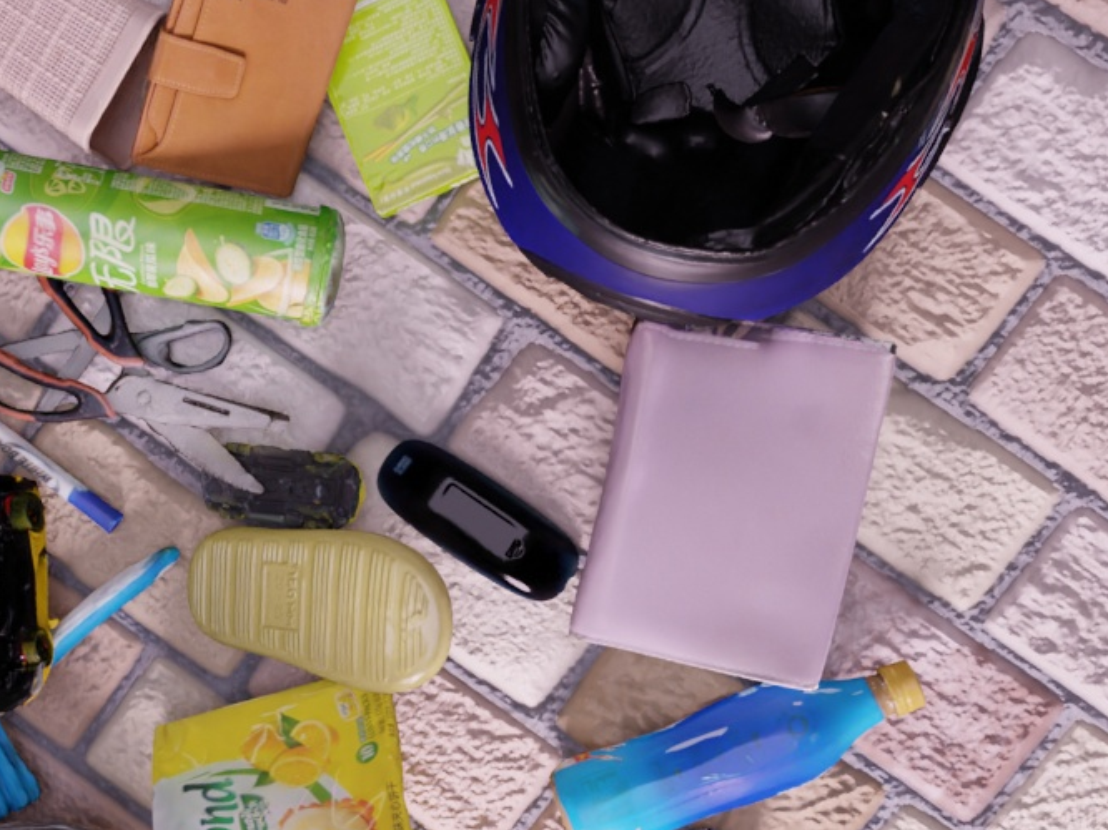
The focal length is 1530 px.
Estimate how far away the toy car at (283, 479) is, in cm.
94.2
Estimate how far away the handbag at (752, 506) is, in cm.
87.1
